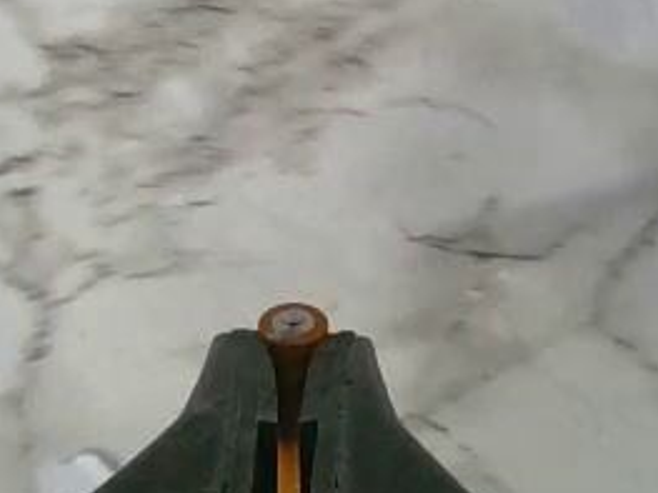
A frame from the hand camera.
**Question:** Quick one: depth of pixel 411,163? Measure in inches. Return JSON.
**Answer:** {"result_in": 7.1}

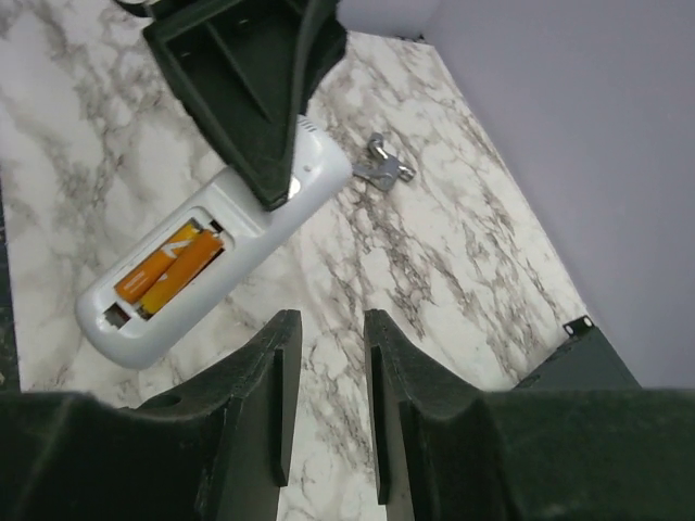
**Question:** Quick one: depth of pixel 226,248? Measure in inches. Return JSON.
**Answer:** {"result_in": 7.4}

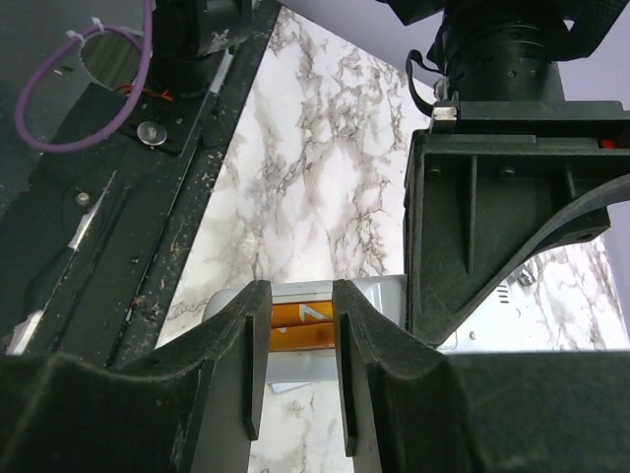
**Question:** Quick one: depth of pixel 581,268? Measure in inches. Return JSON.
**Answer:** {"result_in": 26.1}

